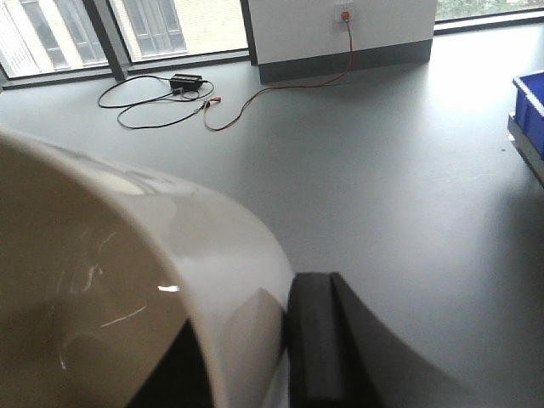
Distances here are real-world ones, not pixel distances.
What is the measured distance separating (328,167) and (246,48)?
1163mm

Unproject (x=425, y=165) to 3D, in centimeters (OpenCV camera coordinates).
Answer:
(58.0, -9.0, 159.5)

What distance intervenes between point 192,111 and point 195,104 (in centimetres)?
7.0

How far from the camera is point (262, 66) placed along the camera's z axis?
216.9cm

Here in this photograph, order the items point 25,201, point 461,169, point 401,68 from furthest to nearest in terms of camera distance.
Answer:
1. point 401,68
2. point 461,169
3. point 25,201

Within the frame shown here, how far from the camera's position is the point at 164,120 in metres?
2.11

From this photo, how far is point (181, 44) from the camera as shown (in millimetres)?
2472

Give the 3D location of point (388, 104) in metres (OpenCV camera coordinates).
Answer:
(0.531, -0.387, 1.917)

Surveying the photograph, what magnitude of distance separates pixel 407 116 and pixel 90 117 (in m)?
1.61

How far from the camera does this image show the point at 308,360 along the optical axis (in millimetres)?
90

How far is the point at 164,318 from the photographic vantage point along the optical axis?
0.18 metres

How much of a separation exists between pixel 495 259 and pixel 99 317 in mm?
1319

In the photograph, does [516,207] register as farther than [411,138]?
No

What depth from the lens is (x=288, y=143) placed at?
5.976 feet

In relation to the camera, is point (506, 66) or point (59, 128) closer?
point (506, 66)

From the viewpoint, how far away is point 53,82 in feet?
8.50

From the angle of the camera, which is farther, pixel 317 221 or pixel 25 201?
pixel 317 221

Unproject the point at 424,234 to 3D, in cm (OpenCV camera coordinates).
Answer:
(49.4, 14.7, 136.7)

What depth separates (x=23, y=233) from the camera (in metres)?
0.17

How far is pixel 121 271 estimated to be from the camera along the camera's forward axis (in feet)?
0.59

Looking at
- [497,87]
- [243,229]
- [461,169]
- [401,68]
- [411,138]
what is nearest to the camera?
[243,229]

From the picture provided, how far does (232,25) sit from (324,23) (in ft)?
2.01

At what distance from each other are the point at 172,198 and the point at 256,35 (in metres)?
2.10
